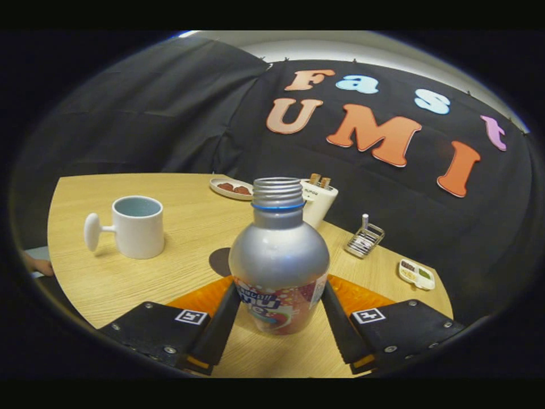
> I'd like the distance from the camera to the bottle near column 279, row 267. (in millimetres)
93
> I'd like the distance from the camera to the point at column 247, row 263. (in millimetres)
99
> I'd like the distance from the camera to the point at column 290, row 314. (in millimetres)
106
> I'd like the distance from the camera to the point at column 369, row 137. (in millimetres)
597
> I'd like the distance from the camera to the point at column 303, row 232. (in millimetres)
105
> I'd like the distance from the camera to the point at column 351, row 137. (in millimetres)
628
